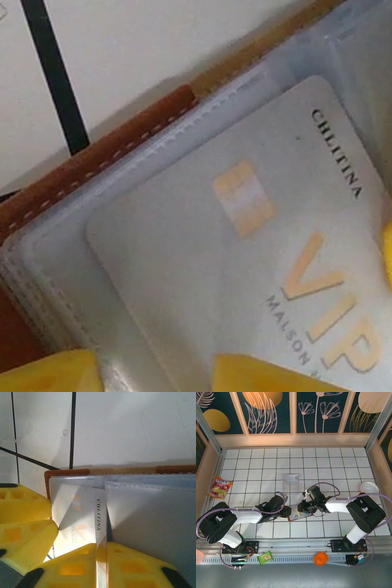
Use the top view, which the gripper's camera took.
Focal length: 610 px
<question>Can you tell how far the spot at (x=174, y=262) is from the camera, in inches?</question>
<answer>3.8 inches</answer>
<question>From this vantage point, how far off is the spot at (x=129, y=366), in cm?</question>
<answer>9.3 centimetres</answer>
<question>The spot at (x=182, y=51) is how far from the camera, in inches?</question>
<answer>4.4 inches</answer>
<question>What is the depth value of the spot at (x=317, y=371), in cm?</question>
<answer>11.0 centimetres</answer>
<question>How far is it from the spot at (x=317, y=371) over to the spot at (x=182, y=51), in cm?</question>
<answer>6.2 centimetres</answer>
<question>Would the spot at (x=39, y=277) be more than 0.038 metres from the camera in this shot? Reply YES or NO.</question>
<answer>YES</answer>
